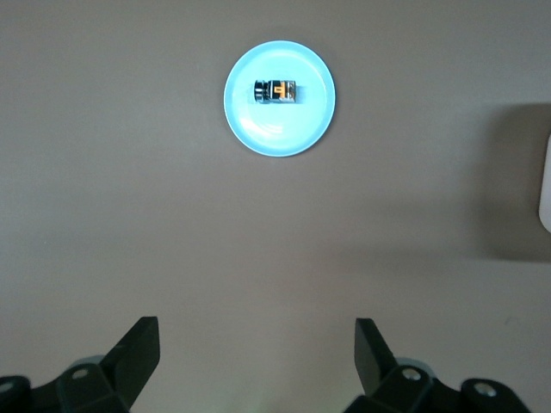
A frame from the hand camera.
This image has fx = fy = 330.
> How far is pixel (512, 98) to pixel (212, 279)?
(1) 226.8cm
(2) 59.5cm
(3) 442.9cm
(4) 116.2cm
2
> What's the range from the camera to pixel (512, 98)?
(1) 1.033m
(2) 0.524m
2
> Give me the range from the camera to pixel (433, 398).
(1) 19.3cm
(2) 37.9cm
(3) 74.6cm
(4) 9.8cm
4
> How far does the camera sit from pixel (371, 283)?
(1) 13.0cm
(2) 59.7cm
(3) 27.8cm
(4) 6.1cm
2
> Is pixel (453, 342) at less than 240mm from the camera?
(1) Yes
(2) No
2
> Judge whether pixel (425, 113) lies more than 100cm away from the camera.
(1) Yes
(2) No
2
